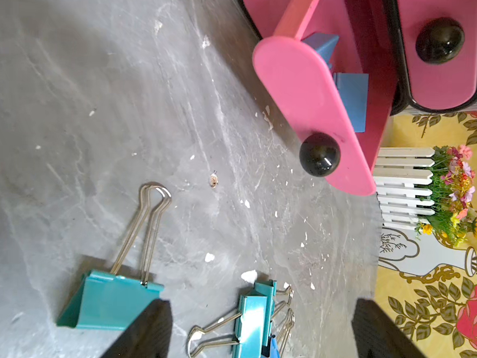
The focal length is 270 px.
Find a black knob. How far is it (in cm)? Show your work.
Position in the image: (442, 36)
Edge pixels: (430, 21), (449, 60)
Apparent span = √((449 − 430)² + (60 − 21)²) = 43 px
Actual span ≈ 3.0 cm
Depth = focal length × actual span ÷ apparent span = 270 × 3.0 ÷ 43 = 18.8 cm
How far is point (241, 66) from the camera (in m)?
0.26
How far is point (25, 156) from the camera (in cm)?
12.8
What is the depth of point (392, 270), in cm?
74.3
